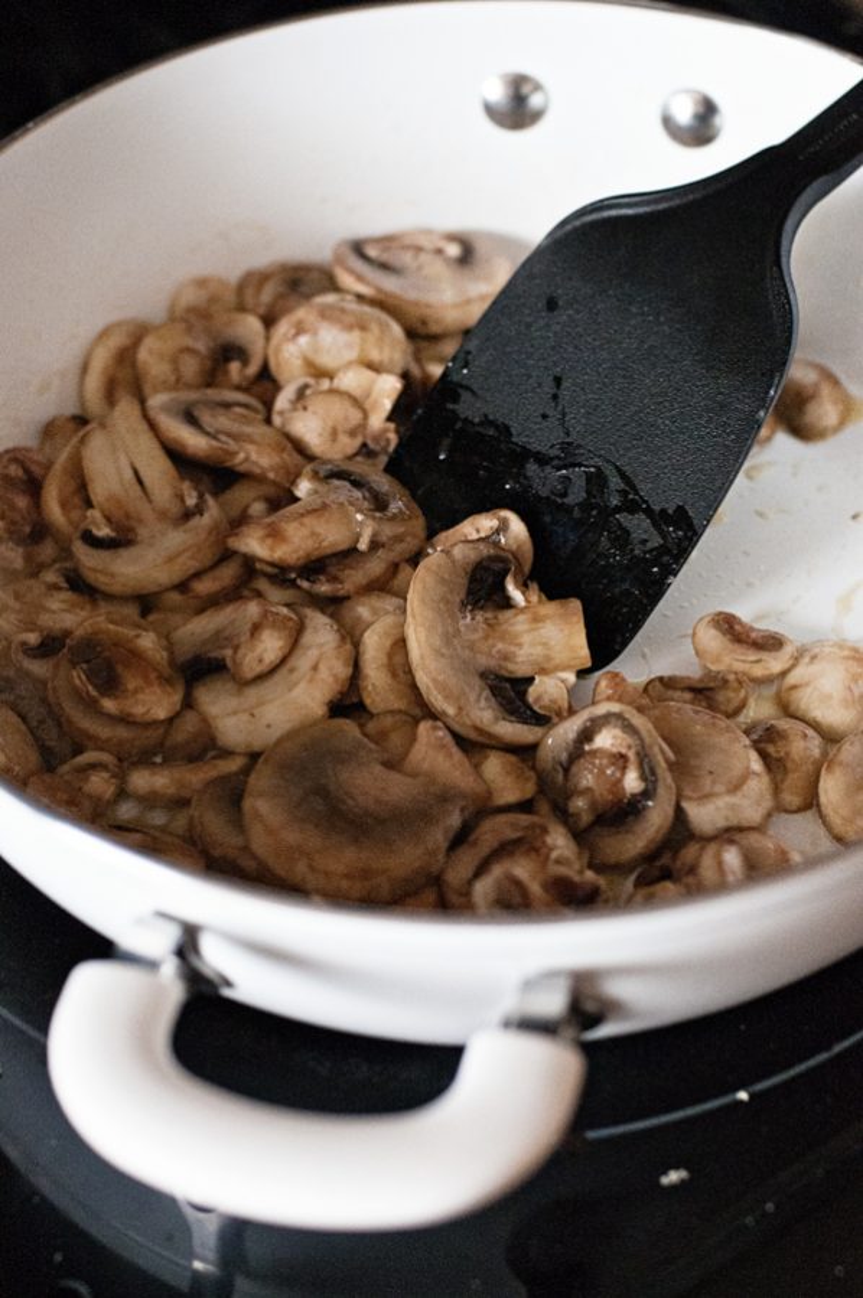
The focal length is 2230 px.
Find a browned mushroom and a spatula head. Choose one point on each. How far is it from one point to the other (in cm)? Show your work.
Browned mushroom: at (355, 812), depth: about 39.4 cm
Spatula head: at (612, 394), depth: about 48.1 cm
Offset in the image plane: about 9.9 cm
Depth offset = 48.1 - 39.4 = 8.7 cm
Distance = sqrt(offset in the image plane^2 + depth offset^2) = sqrt(9.9^2 + 8.7^2) = 13.2 cm
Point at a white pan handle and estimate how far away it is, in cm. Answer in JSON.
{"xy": [286, 1142], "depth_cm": 32.7}
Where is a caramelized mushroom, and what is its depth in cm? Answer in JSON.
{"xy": [423, 277], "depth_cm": 52.9}
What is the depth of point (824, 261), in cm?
52.2
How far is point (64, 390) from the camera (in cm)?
51.0
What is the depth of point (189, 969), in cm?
35.3
